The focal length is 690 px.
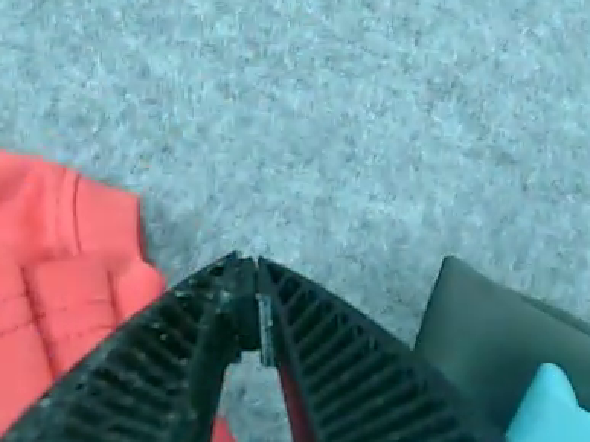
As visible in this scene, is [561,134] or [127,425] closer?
[127,425]

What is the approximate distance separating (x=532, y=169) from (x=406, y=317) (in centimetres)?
7.6

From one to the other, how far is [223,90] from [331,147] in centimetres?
3.9

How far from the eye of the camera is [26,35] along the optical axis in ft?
0.665

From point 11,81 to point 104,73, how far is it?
26 millimetres

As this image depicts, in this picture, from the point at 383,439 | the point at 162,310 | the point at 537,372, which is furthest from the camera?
the point at 537,372

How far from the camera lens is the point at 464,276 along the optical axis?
0.701 feet

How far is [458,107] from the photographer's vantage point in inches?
9.63

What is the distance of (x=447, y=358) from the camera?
20.5 cm

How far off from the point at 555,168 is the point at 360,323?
0.167 metres

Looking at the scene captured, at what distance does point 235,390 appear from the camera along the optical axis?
0.197 m

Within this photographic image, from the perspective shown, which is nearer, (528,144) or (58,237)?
(58,237)

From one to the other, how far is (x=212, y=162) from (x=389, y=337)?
0.378 ft

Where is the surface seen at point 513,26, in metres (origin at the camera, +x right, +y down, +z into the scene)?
(0.083, -0.074, 0.260)

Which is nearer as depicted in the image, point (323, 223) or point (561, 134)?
point (323, 223)

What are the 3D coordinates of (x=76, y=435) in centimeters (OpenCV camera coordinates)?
(-2.7, 2.7, 8.9)

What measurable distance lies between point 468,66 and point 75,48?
5.38 inches

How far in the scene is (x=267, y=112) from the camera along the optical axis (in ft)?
0.723

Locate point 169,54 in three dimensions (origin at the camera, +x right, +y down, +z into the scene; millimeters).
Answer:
(-39, -52, 215)

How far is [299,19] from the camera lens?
9.19 inches

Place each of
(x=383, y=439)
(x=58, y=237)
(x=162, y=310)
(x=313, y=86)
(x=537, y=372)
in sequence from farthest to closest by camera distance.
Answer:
(x=313, y=86)
(x=537, y=372)
(x=58, y=237)
(x=162, y=310)
(x=383, y=439)

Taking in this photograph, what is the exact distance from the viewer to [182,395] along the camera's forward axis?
9.8cm

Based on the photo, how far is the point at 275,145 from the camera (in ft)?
0.717
